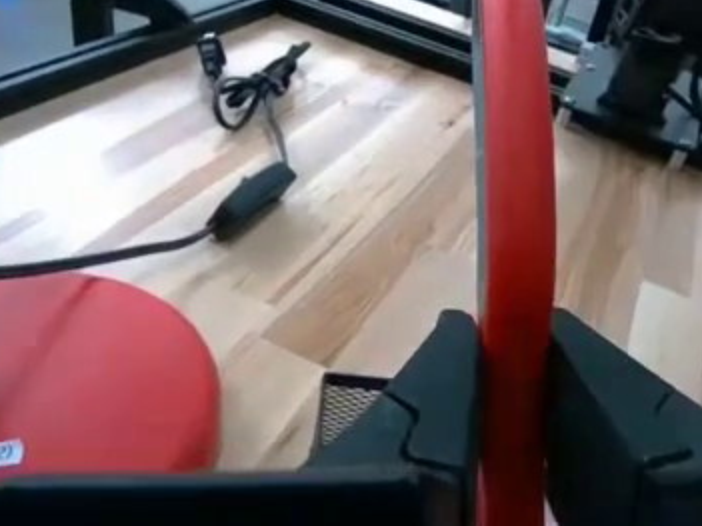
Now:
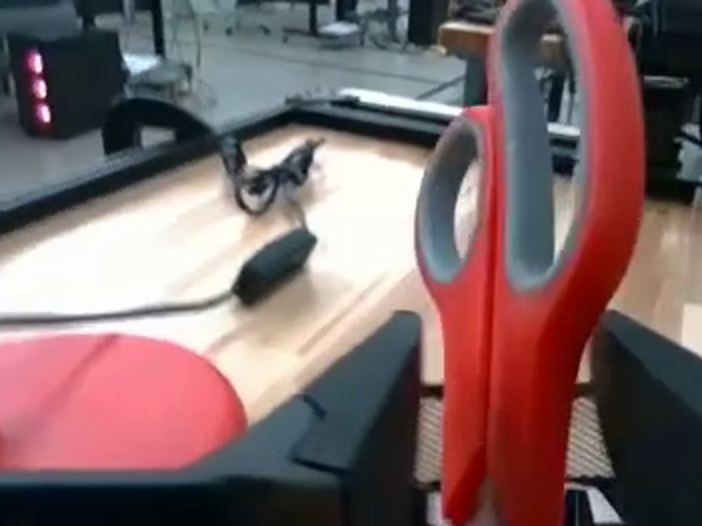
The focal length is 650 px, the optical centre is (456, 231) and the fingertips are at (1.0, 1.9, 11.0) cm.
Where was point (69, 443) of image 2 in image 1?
[48, 410]
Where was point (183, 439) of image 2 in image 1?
[159, 409]
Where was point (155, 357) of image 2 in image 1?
[128, 306]
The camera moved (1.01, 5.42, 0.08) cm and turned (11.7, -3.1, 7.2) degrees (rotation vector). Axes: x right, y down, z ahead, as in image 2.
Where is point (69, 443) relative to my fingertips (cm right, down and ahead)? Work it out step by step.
Same point in image 1: (48, 410)
Lens distortion: small
Corrected for the turn = (48, 410) rotated by (-11.7, 3.1, -7.2) degrees = (97, 607)
Shift in y = 607 − 443 = 164 px
Pixels from centre = 607 − 231 = 376 px
Depth = (focal length × move down − pixels from centre × move ahead) / shift = (650 × 5.42 − 376 × 0.08) / 164 = (3523 − 30.08) / 164 = 3492.92 / 164 = 21.3 cm
Right of the camera ≈ -12.9 cm
Down from the camera ≈ 7.0 cm
From the fingertips = (right, down, depth) − fingertips = (-12.9, 7.0, 21.3) − (1.0, 1.9, 11.0) = (-13.9, 5.1, 10.3) cm
Between the fingers? no
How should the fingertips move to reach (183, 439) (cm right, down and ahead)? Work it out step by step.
Same point in image 1: (159, 409)
Lens distortion: small
Corrected for the turn = (159, 409) rotated by (-11.7, 3.1, -7.2) degrees = (211, 593)
Shift in y = 593 − 439 = 154 px
Pixels from centre = 593 − 231 = 362 px
Depth = (focal length × move down − pixels from centre × move ahead) / shift = (650 × 5.42 − 362 × 0.08) / 154 = (3523 − 28.96) / 154 = 3494.04 / 154 = 22.7 cm
Right of the camera = (x − centre x) × depth / focal length = (183 − 456) × 22.7 / 650 = -9.5 cm
Down from the camera = (y − centre y) × depth / focal length = (439 − 231) × 22.7 / 650 = 7.3 cm
From the fingertips = (right, down, depth) − fingertips = (-9.5, 7.3, 22.7) − (1.0, 1.9, 11.0) = (-10.5, 5.4, 11.7) cm
Between the fingers? no
